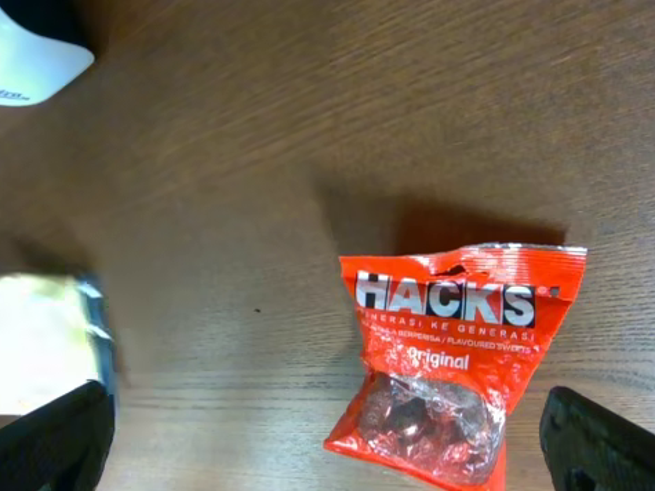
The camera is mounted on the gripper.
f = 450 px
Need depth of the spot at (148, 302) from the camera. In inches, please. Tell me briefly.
14.2 inches.
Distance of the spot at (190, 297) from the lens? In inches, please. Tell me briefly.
Maybe 13.3 inches.
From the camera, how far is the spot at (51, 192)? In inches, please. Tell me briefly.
The depth is 14.3 inches.
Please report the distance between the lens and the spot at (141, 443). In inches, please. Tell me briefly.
That's 17.2 inches.
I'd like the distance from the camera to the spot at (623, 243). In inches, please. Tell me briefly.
Looks like 8.1 inches.
